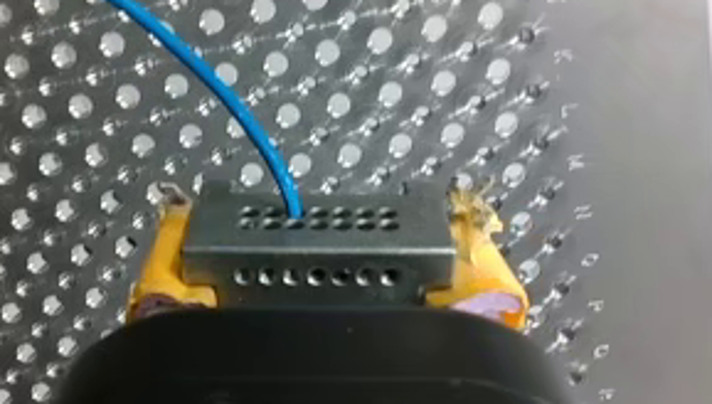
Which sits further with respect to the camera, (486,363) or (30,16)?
(30,16)

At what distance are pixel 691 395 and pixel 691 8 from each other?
0.16m

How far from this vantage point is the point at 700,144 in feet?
0.92

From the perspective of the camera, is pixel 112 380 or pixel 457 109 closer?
pixel 112 380

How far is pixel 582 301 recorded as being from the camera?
30.4cm

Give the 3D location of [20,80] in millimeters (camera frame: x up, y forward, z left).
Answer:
(48, 285, 132)

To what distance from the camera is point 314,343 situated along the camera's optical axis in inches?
3.25

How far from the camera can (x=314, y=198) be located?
12.9cm

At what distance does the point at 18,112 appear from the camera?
29.0cm

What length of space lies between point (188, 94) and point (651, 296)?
0.656 ft

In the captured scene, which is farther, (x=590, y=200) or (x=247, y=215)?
(x=590, y=200)

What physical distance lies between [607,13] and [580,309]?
4.59 inches

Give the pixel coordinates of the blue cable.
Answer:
(166, 33)

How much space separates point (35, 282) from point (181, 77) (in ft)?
0.37

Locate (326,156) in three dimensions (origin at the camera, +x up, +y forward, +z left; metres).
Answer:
(0.018, 0.290, 0.012)

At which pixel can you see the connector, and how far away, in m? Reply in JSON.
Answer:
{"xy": [314, 259], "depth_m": 0.117}

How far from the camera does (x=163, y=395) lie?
0.08 m

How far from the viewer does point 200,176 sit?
295 millimetres

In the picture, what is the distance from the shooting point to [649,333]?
30.7 cm
